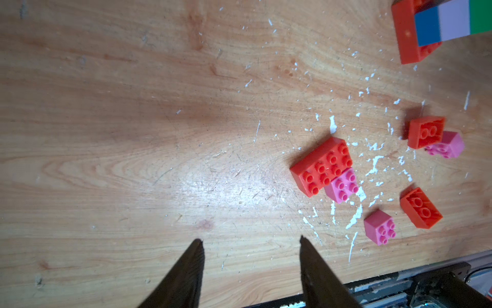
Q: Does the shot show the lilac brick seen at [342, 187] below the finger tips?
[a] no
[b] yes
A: a
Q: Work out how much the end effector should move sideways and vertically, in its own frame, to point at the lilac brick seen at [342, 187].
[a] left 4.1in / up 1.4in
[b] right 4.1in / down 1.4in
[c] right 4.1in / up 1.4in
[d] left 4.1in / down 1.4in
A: b
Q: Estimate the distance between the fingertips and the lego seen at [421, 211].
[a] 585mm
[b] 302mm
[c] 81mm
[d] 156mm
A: b
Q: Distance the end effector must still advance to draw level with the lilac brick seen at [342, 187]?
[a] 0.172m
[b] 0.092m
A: b
